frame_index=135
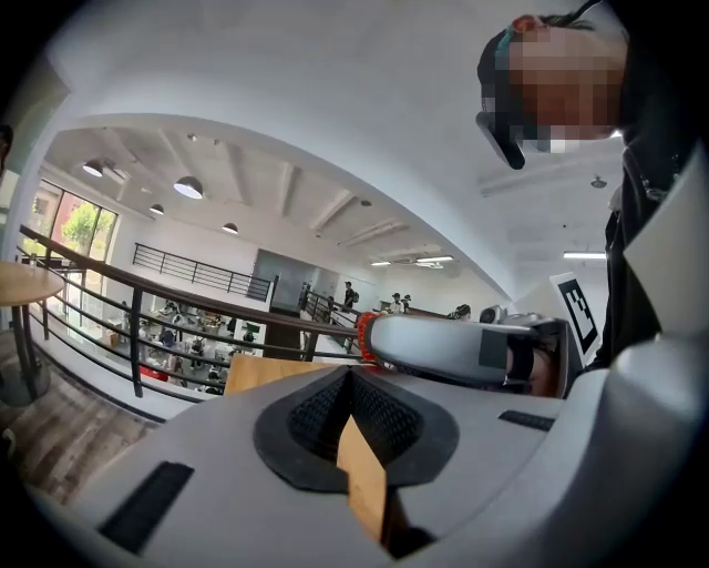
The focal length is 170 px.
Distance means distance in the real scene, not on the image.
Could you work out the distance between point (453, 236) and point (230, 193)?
~563 centimetres
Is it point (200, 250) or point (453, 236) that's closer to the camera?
Point (453, 236)
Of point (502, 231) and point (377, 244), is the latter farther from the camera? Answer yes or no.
Yes
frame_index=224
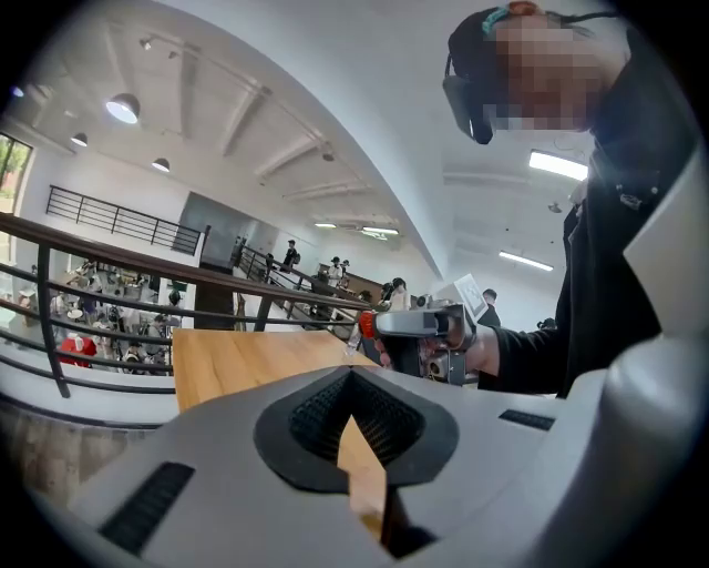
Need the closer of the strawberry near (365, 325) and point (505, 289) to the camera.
The strawberry near (365, 325)
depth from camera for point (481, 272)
~370 centimetres
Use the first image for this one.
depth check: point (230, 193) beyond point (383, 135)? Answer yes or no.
Yes
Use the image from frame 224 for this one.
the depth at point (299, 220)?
~605 centimetres
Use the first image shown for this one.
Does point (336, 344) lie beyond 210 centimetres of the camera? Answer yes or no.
Yes
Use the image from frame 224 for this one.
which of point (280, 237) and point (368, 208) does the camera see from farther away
Point (280, 237)
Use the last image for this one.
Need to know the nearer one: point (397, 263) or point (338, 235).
Point (397, 263)
